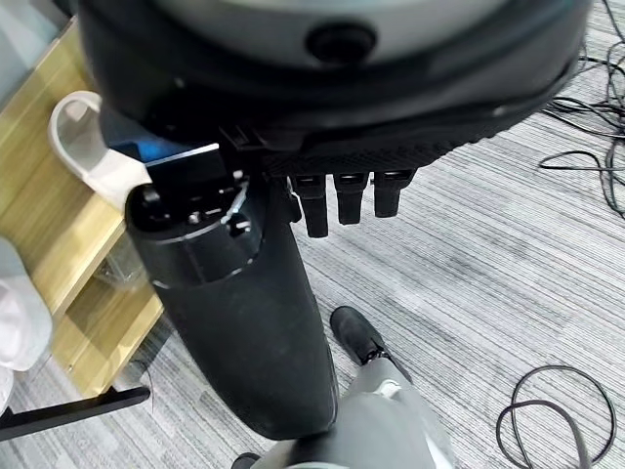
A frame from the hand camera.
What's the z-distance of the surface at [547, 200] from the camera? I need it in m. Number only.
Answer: 0.578
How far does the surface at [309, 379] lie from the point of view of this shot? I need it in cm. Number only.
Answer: 10.2
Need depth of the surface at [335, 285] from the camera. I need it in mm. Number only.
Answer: 621
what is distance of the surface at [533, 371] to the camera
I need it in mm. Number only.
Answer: 505
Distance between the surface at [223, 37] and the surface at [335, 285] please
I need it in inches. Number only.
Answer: 23.5
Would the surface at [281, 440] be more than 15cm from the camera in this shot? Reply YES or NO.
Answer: NO
